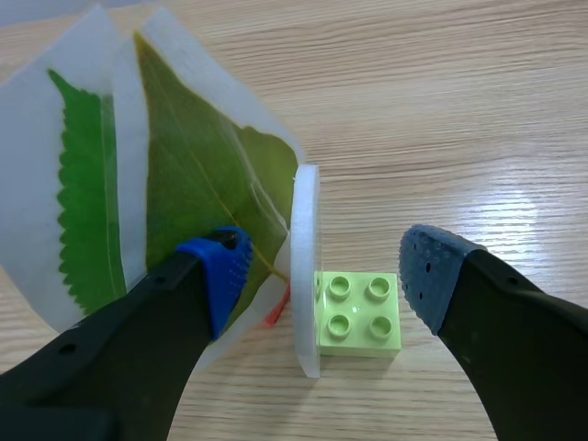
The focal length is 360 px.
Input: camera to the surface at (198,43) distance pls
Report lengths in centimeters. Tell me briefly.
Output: Looking through the camera, the surface at (198,43) is about 29.8 centimeters away.
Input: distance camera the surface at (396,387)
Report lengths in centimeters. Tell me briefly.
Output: The surface at (396,387) has a depth from the camera of 15.0 centimeters.
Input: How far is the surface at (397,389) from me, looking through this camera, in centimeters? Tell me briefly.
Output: The distance between the lens and the surface at (397,389) is 14.9 centimeters.
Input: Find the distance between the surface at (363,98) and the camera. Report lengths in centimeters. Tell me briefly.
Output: Along the camera's viewing axis, the surface at (363,98) is 23.3 centimeters out.
